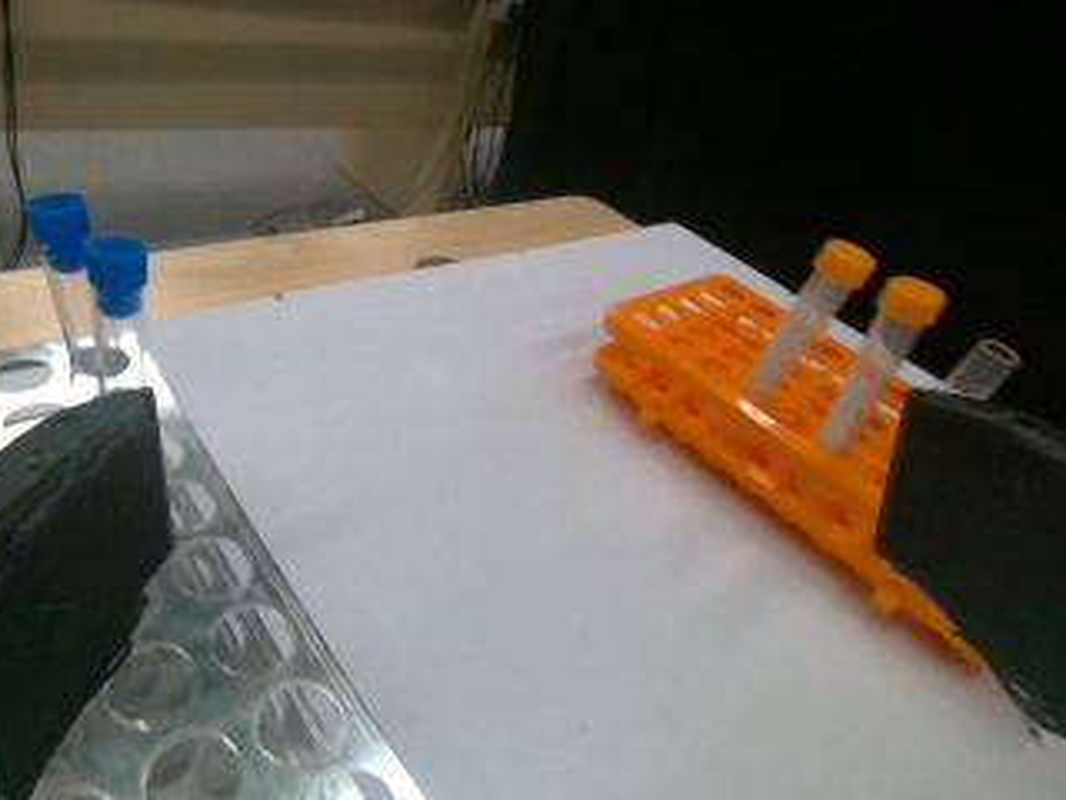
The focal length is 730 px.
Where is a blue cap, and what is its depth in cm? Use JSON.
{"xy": [54, 211], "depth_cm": 20.1}
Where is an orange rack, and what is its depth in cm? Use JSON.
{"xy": [687, 331], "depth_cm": 39.3}
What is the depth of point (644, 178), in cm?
141.0
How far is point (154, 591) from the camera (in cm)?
17.5
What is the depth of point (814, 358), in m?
0.402
